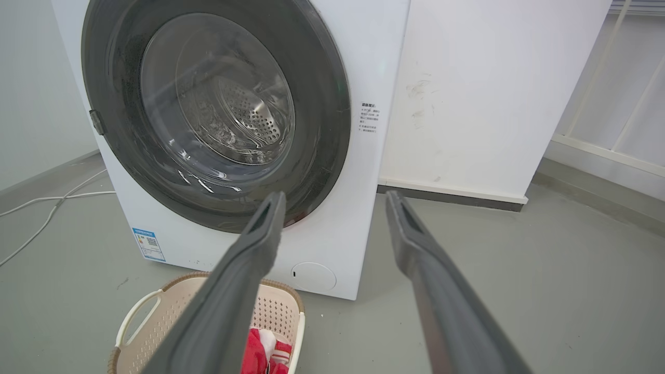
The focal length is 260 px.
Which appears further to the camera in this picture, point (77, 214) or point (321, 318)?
point (77, 214)

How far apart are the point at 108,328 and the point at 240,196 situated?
18.28 inches

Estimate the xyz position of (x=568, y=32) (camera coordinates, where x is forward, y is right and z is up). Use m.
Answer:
(0.781, 0.770, 0.494)

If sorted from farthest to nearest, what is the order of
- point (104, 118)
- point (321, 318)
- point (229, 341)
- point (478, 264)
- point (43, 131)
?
point (43, 131)
point (478, 264)
point (321, 318)
point (104, 118)
point (229, 341)

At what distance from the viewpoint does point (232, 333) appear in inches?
2.50

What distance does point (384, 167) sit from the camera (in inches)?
42.98

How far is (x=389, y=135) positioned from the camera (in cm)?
102.5

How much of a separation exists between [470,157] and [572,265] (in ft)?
1.654

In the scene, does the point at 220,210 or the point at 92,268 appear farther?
the point at 92,268

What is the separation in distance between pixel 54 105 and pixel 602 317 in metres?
2.055

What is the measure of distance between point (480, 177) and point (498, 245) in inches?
11.34

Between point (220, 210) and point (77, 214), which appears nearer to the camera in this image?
point (220, 210)

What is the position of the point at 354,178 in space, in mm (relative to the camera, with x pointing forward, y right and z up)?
(479, 46, 13)

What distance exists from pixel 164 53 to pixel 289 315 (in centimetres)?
56.6

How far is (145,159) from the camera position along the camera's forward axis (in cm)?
51.1

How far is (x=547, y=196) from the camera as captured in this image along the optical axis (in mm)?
1238

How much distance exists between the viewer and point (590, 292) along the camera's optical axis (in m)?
0.752

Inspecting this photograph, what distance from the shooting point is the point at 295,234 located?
57.4 centimetres

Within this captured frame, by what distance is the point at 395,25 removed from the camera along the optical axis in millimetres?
350

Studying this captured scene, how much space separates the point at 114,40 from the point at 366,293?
30.33 inches

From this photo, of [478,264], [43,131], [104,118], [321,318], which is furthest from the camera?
[43,131]

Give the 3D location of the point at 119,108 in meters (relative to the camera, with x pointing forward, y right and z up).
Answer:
(0.469, -0.394, 0.144)

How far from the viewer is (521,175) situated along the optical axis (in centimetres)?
102.6
